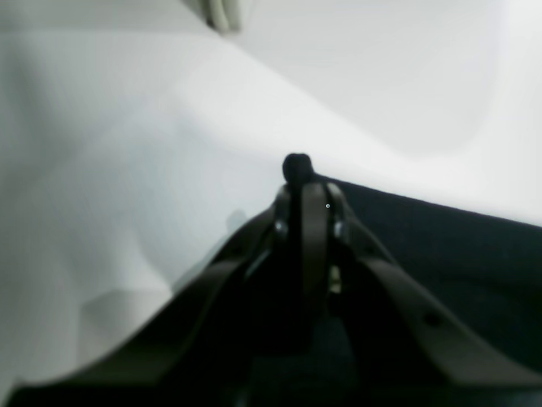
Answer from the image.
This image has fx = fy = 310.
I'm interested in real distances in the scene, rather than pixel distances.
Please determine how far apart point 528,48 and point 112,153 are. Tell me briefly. ~0.312m
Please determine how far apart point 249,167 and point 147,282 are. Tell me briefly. ~0.099m
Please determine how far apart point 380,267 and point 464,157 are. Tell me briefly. ~0.167m
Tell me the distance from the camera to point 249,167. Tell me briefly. I'd estimate 0.213m.
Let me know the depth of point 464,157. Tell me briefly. I'd say 0.198m.
